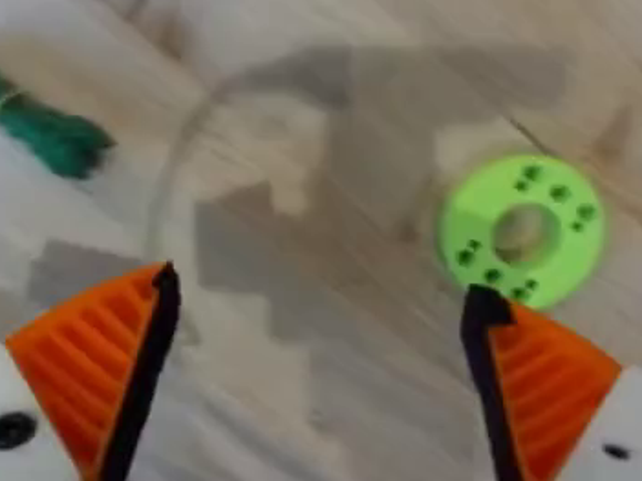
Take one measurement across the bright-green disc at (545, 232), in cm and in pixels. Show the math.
True size ≈ 8.9 cm
Edges: (447, 202), (601, 250)
Size in pixels = √((601 - 447)² + (250 - 202)²) = 161 px
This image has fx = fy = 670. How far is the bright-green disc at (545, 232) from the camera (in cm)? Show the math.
Distance = focal length × true size / size in pixels = 670 × 8.9 / 161 = 37.0 cm
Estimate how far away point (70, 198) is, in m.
0.379
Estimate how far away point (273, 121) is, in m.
0.370
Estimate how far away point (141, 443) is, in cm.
41.6
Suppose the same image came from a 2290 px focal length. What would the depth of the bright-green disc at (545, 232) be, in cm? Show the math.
Distance = focal length × true size / size in pixels = 2290 × 8.9 / 161 = 126.6 cm
